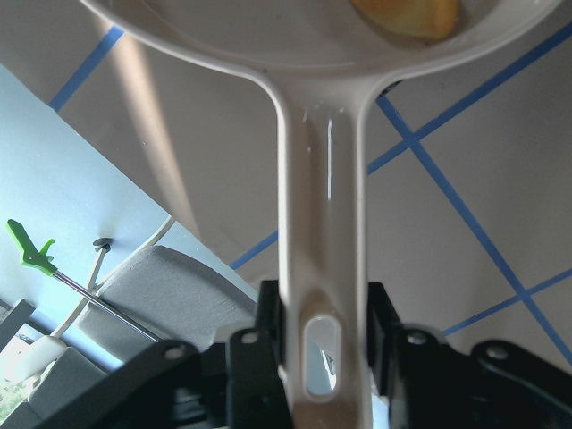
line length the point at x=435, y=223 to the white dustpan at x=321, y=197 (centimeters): 29.7
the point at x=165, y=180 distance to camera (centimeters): 41.1
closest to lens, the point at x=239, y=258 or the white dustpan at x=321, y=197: white dustpan at x=321, y=197
